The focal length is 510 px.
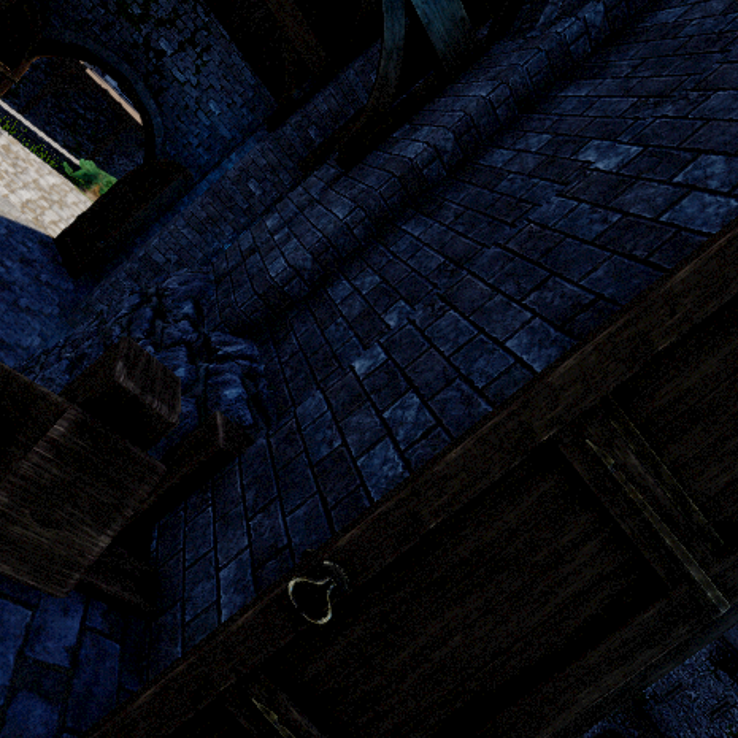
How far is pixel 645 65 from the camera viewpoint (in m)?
3.49

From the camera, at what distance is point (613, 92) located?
3.50 meters

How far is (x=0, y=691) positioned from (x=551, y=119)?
4.36m

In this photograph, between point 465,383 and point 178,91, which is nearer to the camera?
point 465,383

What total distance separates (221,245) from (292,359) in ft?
23.9

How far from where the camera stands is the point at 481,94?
4.17m

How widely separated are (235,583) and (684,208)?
87.9 inches

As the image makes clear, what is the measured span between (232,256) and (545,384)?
481cm

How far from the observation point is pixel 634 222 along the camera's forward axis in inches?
79.1

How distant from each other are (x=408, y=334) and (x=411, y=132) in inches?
114

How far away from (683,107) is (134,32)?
479 inches

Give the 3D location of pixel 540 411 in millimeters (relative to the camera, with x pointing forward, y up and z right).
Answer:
(1287, -112, 442)

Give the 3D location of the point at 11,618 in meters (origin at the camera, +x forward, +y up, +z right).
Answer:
(1.71, -0.85, -1.21)

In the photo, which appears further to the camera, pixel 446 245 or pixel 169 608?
pixel 446 245

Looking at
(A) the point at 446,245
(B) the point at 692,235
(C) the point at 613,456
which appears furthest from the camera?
(A) the point at 446,245

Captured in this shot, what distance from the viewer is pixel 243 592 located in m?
1.91

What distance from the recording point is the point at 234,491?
7.98ft

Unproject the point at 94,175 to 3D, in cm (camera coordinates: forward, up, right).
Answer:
(1855, 669, -956)

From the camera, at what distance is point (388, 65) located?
16.0 ft

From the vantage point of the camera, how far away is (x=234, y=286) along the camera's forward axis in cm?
474

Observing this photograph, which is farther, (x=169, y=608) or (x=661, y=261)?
(x=169, y=608)

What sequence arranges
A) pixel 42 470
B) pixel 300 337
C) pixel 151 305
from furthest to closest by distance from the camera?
pixel 151 305 > pixel 300 337 > pixel 42 470

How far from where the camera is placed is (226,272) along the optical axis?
5.28m
